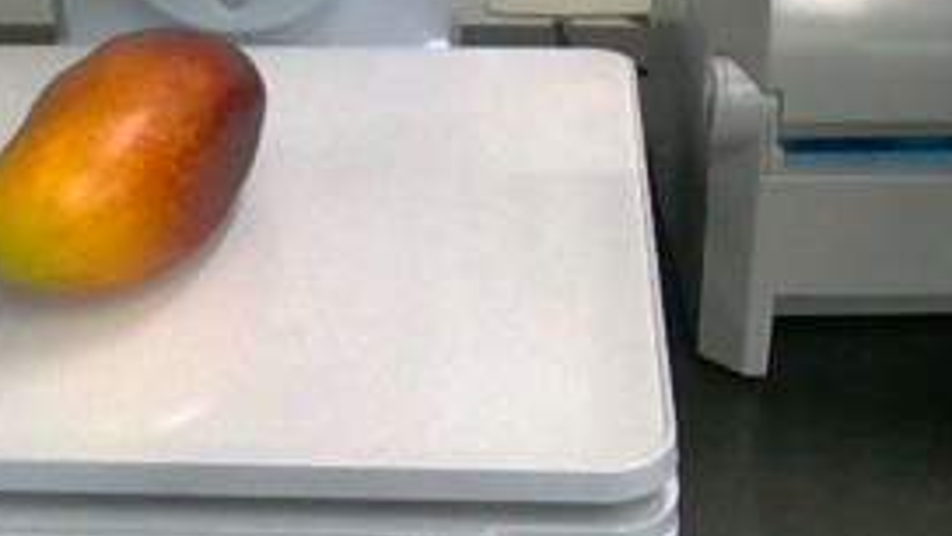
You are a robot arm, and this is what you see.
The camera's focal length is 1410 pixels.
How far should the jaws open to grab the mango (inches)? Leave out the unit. 2.4
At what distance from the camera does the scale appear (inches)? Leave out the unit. 15.8
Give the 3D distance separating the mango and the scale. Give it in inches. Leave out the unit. 3.5
